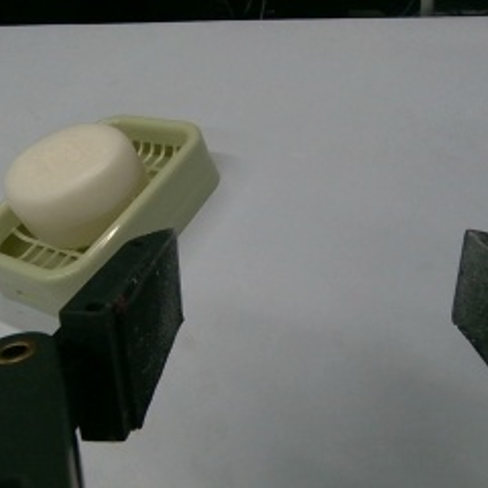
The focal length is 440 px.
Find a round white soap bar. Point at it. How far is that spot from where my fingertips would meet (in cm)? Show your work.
Where the fingertips would meet: pixel (316, 269), depth ~ 11.2 cm
Round white soap bar: pixel (78, 177), depth ~ 20.1 cm
Forward = object depth - fingertip depth = 20.1 - 11.2 = 8.9 cm
Right of the fingertips ~ -10.2 cm
Down from the fingertips ~ -3.6 cm
Distance = sqrt(forward**2 + right**2 + down**2) = sqrt(8.9**2 + (-10.2)**2 + (-3.6)**2) = 14.0 cm
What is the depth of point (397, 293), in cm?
19.2
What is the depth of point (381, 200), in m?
0.230
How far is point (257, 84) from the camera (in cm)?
33.6
